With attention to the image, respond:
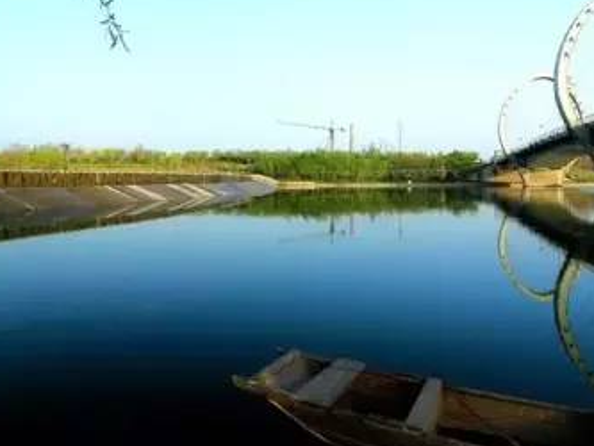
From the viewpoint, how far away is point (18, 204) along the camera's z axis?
44.1 m

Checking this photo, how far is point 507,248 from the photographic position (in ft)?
103

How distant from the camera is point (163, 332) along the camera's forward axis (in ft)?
48.1

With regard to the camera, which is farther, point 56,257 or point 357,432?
point 56,257

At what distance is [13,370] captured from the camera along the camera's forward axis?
1187 cm

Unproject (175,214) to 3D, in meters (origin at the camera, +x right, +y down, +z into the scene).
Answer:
(-8.62, -0.59, 46.47)

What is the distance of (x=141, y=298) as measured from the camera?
18.2m

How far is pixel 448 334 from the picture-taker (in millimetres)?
15077

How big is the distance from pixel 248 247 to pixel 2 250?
10388mm

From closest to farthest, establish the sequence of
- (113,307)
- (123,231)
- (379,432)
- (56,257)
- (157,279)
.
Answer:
(379,432)
(113,307)
(157,279)
(56,257)
(123,231)

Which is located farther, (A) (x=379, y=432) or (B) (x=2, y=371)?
(B) (x=2, y=371)

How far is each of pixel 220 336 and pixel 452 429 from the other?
679 centimetres

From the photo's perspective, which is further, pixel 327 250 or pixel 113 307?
pixel 327 250

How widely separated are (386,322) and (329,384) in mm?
7684

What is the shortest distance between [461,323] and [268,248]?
1420 cm

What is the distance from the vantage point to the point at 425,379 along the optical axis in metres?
8.86

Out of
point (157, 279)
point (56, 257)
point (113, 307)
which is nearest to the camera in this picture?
point (113, 307)

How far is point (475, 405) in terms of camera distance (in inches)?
338

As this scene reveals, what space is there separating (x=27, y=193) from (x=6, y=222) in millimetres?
11136

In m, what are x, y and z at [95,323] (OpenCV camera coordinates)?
(-4.73, 2.35, 15.42)

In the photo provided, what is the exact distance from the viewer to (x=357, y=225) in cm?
4207

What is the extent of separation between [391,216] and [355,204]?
16.8 meters

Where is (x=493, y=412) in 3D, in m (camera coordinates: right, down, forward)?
(2.43, 2.35, 8.49)
